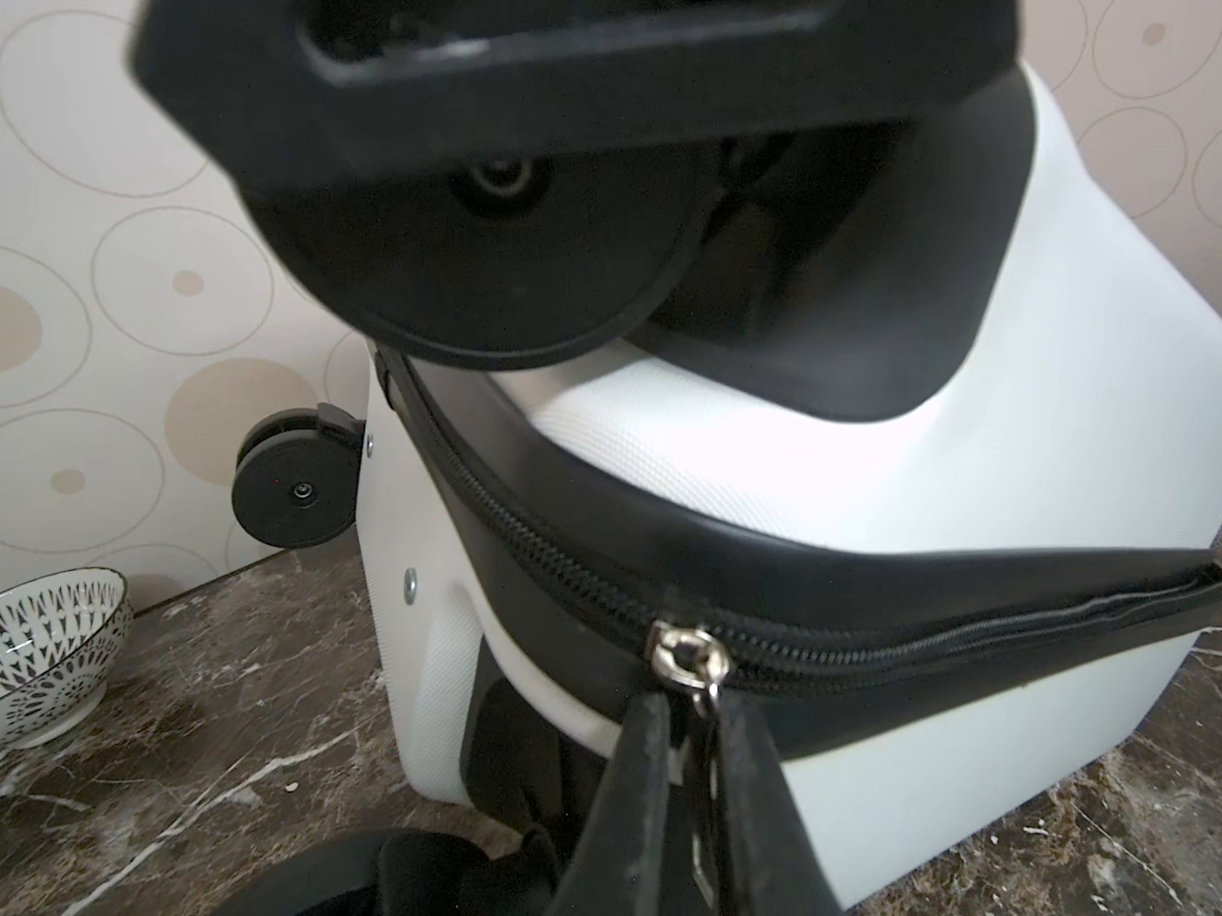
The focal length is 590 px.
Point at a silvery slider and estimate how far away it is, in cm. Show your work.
Position in the image: (689, 657)
Edges: (653, 629), (719, 687)
Size in pixels = √((719 − 653)² + (687 − 629)²) = 88 px
Physical size ≈ 1.3 cm
Distance = focal length × physical size ÷ size in pixels = 590 × 1.3 ÷ 88 = 8.7 cm
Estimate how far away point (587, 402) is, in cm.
10.0
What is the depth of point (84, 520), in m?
0.439
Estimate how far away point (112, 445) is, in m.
0.438
